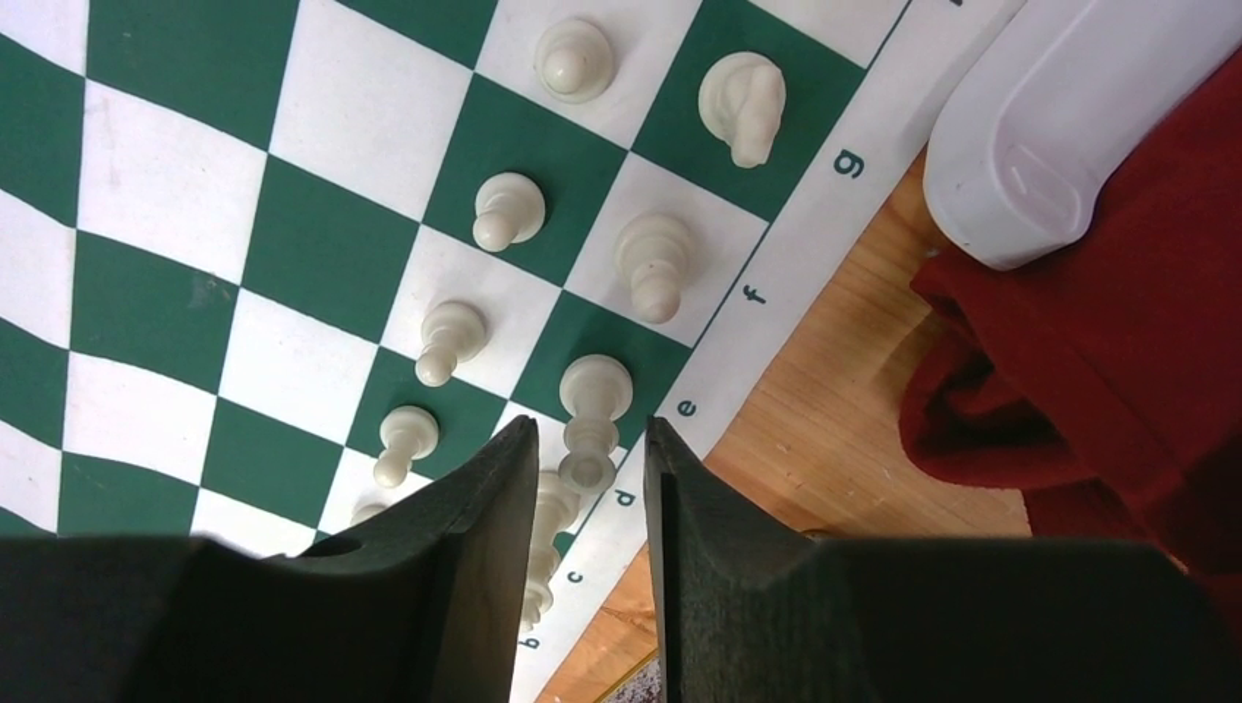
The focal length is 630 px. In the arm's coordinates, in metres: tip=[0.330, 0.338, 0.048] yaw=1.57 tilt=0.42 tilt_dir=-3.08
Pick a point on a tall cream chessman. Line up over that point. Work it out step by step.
Tall cream chessman: at (593, 393)
Going straight down, the gripper lands at: (592, 406)
Gap right in the image: about 0.000 m
Gap up in the image: about 0.003 m
Image right, in the arm's axes = (cos(yaw), sin(yaw)) = (cos(1.57), sin(1.57)) = (0.001, 1.000)
Image up, in the arm's axes = (-sin(yaw), cos(yaw)) = (-1.000, 0.001)
Move = gap right * image right + gap up * image up = 0.000 * (0.001, 1.000) + 0.003 * (-1.000, 0.001) = (-0.003, 0.000) m
Target = tip + move = (0.330, 0.338) + (-0.003, 0.000) = (0.327, 0.338) m
Length of the move = sqrt((-0.003)^2 + 0.000^2) = 0.003 m
Lined up already (within 0.02 m)? 0.003 < 0.02, so yes
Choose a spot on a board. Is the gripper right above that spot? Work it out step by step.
Board: at (330, 242)
Going straight down, the gripper lands at: (592, 406)
Gap right in the image: about -0.064 m
Gap up in the image: about 0.039 m
Image right, in the arm's axes = (cos(yaw), sin(yaw)) = (cos(1.57), sin(1.57)) = (0.001, 1.000)
Image up, in the arm's axes = (-sin(yaw), cos(yaw)) = (-1.000, 0.001)
Move = gap right * image right + gap up * image up = -0.064 * (0.001, 1.000) + 0.039 * (-1.000, 0.001) = (-0.039, -0.064) m
Target = tip + move = (0.330, 0.338) + (-0.039, -0.064) = (0.291, 0.274) m
Length of the move = sqrt((-0.039)^2 + (-0.064)^2) = 0.075 m
Lined up (within 0.02 m)? 0.075 >= 0.02, so no
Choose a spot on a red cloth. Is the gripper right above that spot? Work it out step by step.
Red cloth: at (1115, 337)
Going straight down, the gripper lands at: (592, 406)
Gap right in the image: about 0.093 m
Gap up in the image: about 0.038 m
Image right, in the arm's axes = (cos(yaw), sin(yaw)) = (cos(1.57), sin(1.57)) = (0.001, 1.000)
Image up, in the arm's axes = (-sin(yaw), cos(yaw)) = (-1.000, 0.001)
Move = gap right * image right + gap up * image up = 0.093 * (0.001, 1.000) + 0.038 * (-1.000, 0.001) = (-0.038, 0.093) m
Target = tip + move = (0.330, 0.338) + (-0.038, 0.093) = (0.292, 0.431) m
Length of the move = sqrt((-0.038)^2 + 0.093^2) = 0.100 m
Lined up (within 0.02 m)? 0.100 >= 0.02, so no
